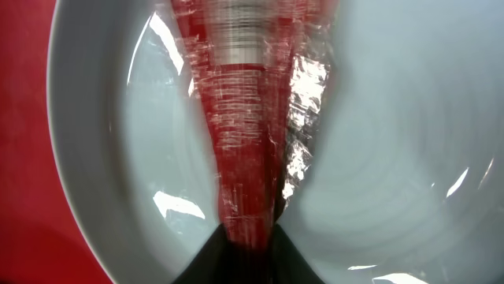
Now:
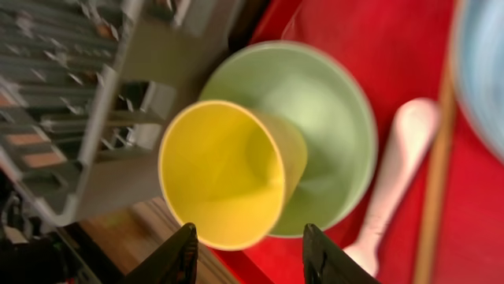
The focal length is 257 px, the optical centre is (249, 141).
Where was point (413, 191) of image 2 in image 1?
out of view
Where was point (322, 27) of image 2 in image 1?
out of view
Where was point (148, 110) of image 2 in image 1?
out of view
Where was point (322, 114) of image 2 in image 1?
out of view
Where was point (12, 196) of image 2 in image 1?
out of view
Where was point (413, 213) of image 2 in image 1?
out of view
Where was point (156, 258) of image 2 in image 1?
on the gripper
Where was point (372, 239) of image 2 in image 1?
out of view
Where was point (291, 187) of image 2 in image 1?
out of view
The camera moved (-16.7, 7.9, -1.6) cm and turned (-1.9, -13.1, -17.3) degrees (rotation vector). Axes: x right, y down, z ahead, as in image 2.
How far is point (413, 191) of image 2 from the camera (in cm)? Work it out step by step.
Match in image 1: out of view, so can't triangulate
Depth ≈ 16.8 cm
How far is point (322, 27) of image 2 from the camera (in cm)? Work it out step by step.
Match in image 1: out of view, so can't triangulate
Depth ≈ 18.0 cm
